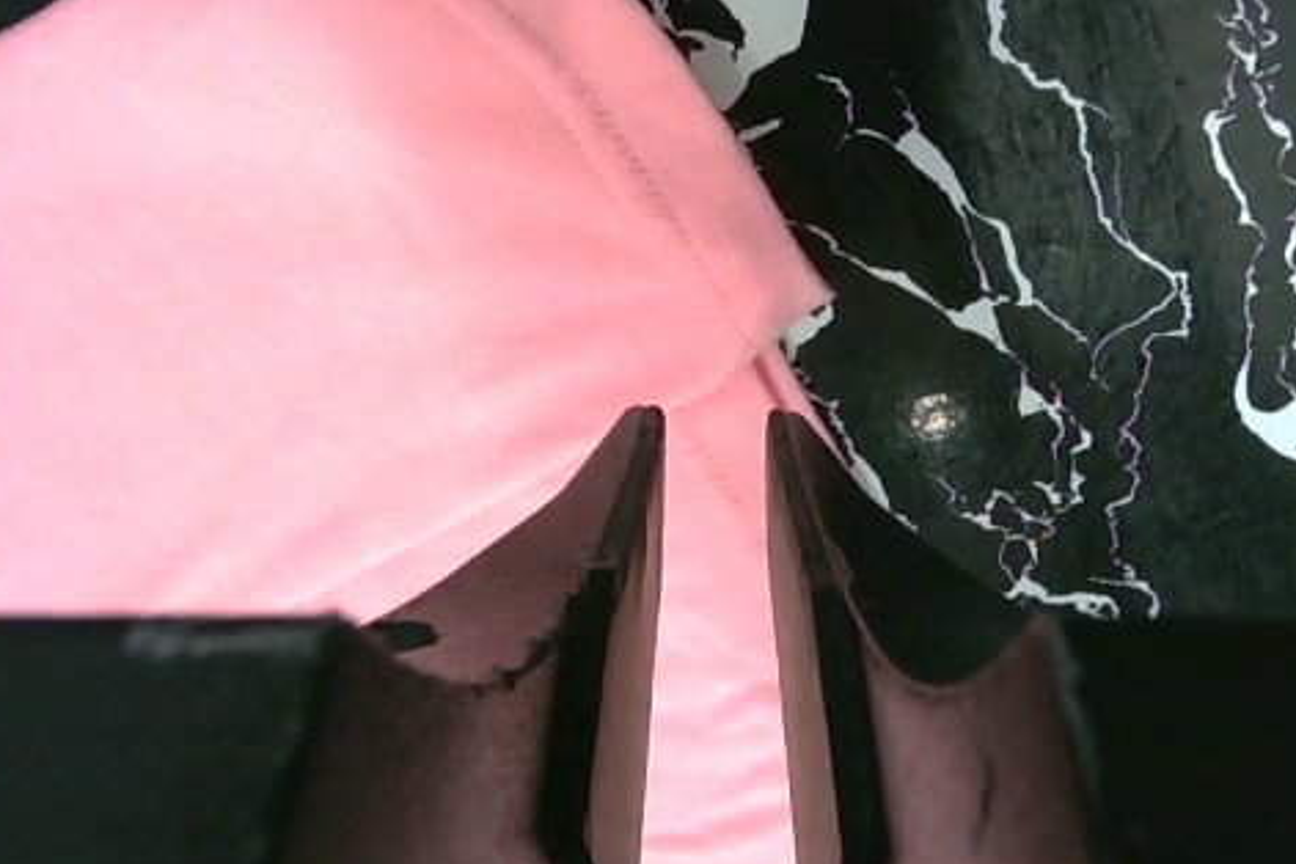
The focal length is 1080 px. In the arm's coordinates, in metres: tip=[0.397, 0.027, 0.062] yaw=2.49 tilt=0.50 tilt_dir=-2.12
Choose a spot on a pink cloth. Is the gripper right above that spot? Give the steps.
Pink cloth: pixel (251, 282)
Where the gripper would land: (727, 317)
Error right in the image ≈ -0.086 m
Error up in the image ≈ 0.005 m
Image right, in the arm's axes = (cos(yaw), sin(yaw)) = (cos(2.49), sin(2.49)) = (-0.795, 0.606)
Image up, in the arm's axes = (-sin(yaw), cos(yaw)) = (-0.606, -0.795)
Move = error right * image right + error up * image up = -0.086 * (-0.795, 0.606) + 0.005 * (-0.606, -0.795) = (0.065, -0.056) m
Goal = tip + move = (0.397, 0.027) + (0.065, -0.056) = (0.462, -0.029) m
Distance to move = sqrt(0.065^2 + (-0.056)^2) = 0.086 m
Lined up (within 0.02 m)? 0.086 >= 0.02, so no
